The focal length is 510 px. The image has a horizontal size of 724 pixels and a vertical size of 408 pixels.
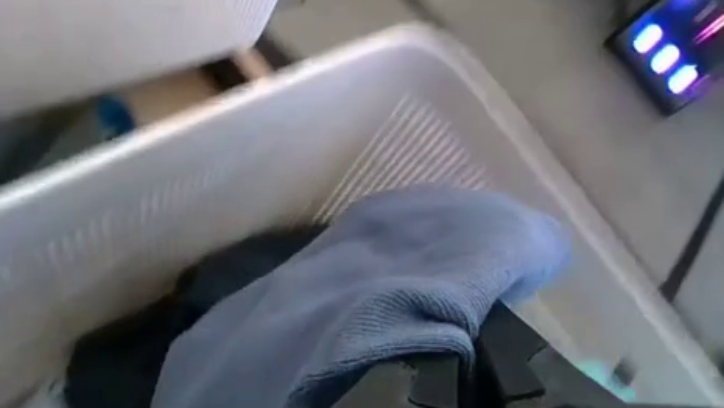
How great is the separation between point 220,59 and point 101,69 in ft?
0.346

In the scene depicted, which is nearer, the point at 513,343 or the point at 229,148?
the point at 513,343

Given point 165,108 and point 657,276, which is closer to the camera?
point 165,108

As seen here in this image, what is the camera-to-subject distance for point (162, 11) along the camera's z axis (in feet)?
0.983

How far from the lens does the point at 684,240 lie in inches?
86.76

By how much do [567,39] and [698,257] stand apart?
46.61 inches

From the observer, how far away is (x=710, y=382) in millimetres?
190

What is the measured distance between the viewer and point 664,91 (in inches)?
98.02

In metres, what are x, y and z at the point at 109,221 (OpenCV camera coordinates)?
(-0.072, 0.005, 0.149)

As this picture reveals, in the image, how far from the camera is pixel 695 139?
2.581 m

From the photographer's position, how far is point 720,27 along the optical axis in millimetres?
2188

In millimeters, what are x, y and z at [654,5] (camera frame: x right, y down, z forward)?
(1373, -931, 2315)

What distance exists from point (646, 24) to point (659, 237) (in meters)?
1.041

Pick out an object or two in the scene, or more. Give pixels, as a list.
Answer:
- blue-grey garment (372, 307)

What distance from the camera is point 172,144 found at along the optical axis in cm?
14.0

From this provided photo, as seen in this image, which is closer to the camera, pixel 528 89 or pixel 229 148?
pixel 229 148

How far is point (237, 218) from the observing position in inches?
8.60

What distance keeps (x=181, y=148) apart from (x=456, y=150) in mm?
114
